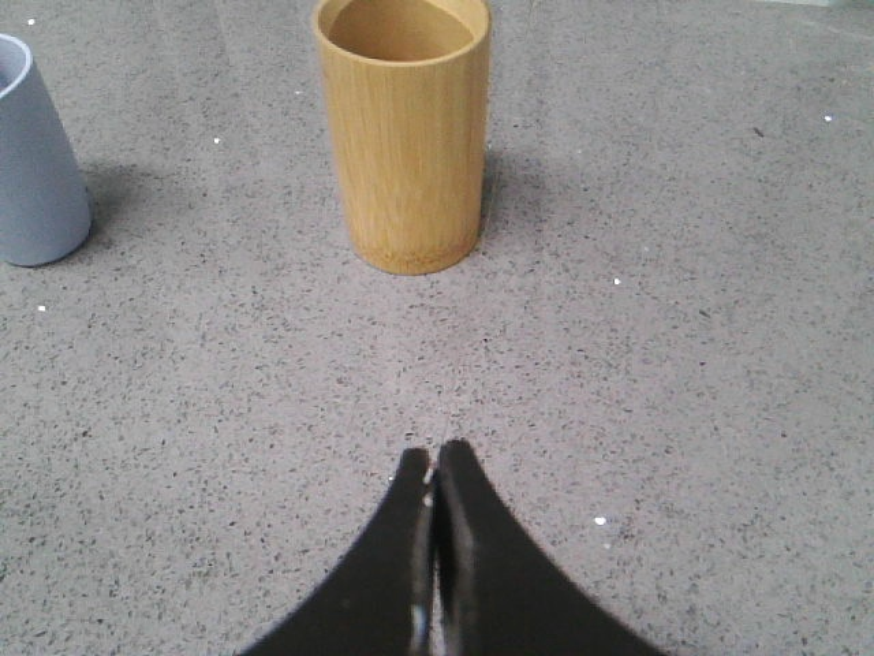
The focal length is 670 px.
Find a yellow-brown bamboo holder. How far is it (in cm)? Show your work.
Pixel: (387, 157)
Edge pixels: (332, 137), (484, 137)
Apparent span = 484 - 332 = 152 px
Actual span ~ 7.4 cm
Distance = focal length * actual span / apparent span = 670 * 7.4 / 152 = 32.6 cm
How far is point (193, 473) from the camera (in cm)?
30.2
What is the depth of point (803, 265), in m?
0.38
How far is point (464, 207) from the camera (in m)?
0.35
